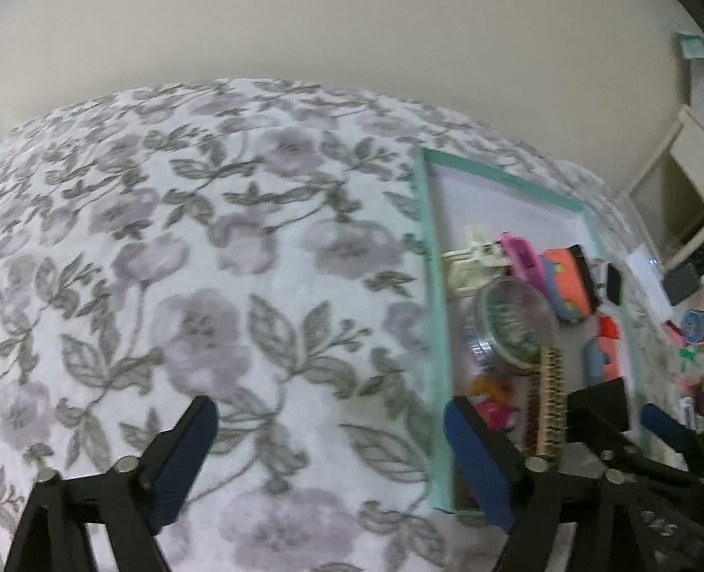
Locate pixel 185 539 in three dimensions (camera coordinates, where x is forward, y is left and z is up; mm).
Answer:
(114, 91, -139)

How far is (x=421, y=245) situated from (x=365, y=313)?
0.265 feet

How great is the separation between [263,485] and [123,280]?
0.174 meters

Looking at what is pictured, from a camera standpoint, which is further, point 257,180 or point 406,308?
point 257,180

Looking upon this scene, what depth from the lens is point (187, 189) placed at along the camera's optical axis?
9.54 inches

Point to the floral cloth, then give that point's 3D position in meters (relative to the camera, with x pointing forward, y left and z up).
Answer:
(177, 271), at (0.200, 0.124, 0.013)

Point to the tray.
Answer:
[433,322]

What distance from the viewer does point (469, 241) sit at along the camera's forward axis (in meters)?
0.201

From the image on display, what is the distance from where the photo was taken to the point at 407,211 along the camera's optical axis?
0.872ft

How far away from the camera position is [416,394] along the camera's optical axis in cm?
18.5

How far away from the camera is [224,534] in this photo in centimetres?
12.1

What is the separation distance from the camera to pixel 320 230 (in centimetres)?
23.9

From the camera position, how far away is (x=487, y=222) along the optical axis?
27.7 cm

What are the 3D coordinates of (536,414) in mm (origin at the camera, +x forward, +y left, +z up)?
(141, -103, -67)

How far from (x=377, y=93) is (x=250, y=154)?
230 mm

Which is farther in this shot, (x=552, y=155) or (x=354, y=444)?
(x=552, y=155)

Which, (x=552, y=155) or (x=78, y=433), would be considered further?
(x=552, y=155)

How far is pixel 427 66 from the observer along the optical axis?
14.37 inches

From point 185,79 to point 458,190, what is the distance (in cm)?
44.1
